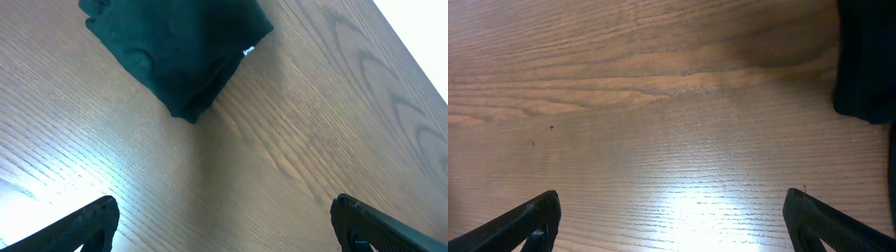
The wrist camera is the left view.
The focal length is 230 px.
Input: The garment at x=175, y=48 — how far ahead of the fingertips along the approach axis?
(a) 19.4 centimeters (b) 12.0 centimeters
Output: a
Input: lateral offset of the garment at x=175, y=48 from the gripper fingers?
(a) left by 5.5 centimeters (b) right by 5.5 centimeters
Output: a
